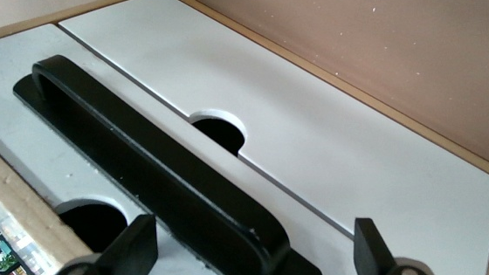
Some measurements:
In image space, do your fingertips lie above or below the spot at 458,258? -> The fingertips appear above the spot at 458,258 in the photo.
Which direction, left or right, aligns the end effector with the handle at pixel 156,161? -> For the handle at pixel 156,161, it's left.
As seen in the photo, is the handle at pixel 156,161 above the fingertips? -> Yes.
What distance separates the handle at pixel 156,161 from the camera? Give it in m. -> About 0.15 meters from the camera.
